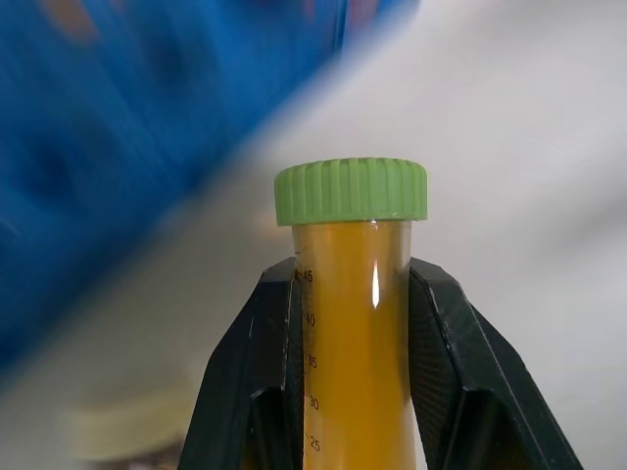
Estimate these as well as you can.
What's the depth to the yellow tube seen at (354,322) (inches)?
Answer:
3.2
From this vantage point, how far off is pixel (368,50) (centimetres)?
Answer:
17.2
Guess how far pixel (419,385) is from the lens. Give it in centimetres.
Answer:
7.8
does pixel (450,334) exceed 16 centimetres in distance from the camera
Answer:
No.
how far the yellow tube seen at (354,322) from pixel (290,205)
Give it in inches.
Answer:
1.1
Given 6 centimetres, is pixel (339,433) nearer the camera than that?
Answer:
No.
